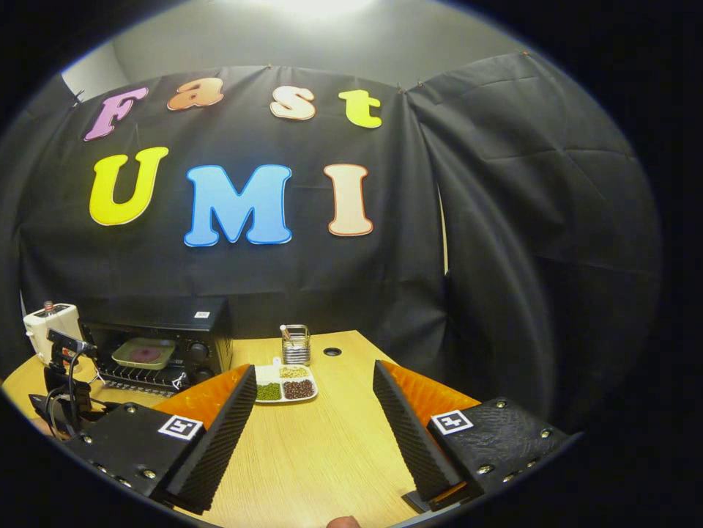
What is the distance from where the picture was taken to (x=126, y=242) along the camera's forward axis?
18.32 inches

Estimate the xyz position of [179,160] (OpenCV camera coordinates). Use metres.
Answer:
(-0.509, -0.377, 0.509)

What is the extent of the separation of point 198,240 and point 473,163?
0.965m

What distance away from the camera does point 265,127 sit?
1.984ft

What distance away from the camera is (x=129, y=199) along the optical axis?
452 mm

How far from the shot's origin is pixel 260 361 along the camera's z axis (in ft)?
1.777

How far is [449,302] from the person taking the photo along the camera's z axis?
871 millimetres

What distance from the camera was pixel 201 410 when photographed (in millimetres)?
70

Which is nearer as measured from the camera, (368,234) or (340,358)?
(340,358)

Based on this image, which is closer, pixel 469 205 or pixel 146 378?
pixel 146 378

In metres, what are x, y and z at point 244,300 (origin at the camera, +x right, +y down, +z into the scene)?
(-0.317, 0.124, 0.636)

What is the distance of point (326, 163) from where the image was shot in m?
0.698

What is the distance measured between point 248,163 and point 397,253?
599mm

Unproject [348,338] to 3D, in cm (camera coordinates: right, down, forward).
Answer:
(-0.2, 27.5, 73.3)

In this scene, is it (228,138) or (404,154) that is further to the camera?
(404,154)

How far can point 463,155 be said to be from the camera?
722 mm

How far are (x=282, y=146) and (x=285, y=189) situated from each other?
173 millimetres

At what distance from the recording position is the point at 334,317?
2.476 feet

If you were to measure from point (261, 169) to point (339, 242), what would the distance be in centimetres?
35.6

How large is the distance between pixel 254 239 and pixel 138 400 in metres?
0.574

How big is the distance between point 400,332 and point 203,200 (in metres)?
0.852

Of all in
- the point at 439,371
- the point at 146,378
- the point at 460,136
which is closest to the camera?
the point at 146,378

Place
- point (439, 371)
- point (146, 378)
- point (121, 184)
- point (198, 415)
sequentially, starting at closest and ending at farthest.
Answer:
1. point (198, 415)
2. point (146, 378)
3. point (121, 184)
4. point (439, 371)
